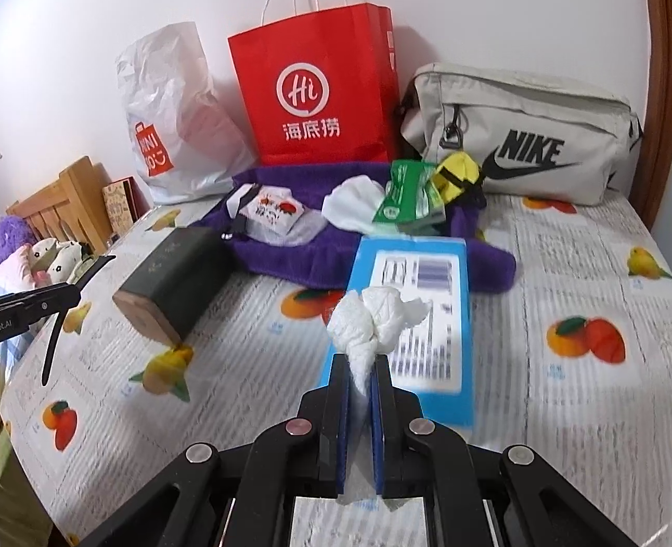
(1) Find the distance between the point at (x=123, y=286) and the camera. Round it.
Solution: Maybe 28 cm.
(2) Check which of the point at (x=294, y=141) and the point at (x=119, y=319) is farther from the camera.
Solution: The point at (x=294, y=141), I'd say.
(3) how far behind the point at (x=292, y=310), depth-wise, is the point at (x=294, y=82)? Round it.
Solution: 10 cm.
